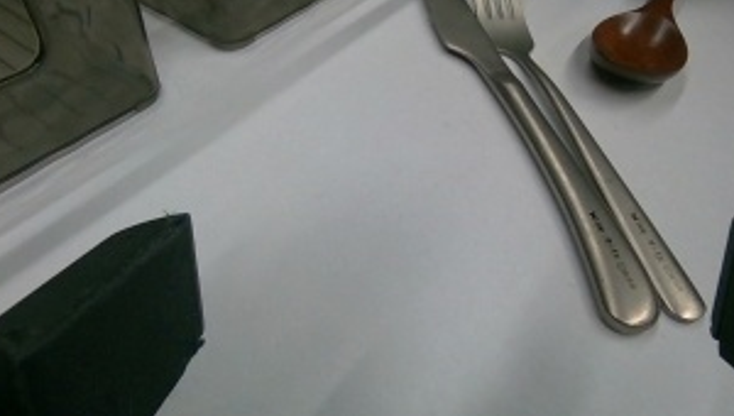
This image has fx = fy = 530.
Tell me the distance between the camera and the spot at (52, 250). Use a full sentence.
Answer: Looking through the camera, the spot at (52, 250) is about 158 mm away.
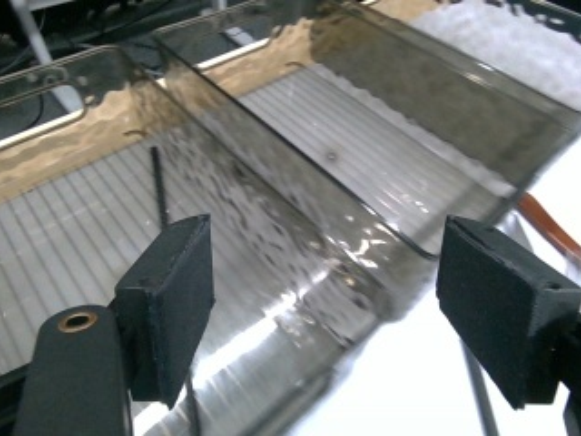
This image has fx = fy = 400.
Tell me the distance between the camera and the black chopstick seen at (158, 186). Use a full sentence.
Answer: Looking through the camera, the black chopstick seen at (158, 186) is about 293 mm away.
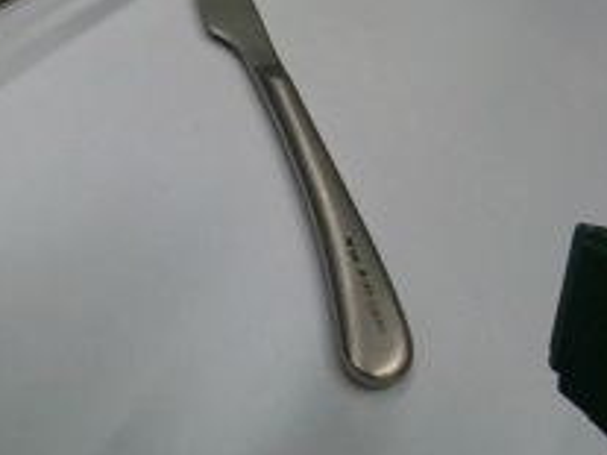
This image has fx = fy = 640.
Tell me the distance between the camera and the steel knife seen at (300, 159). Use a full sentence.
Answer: Looking through the camera, the steel knife seen at (300, 159) is about 195 mm away.
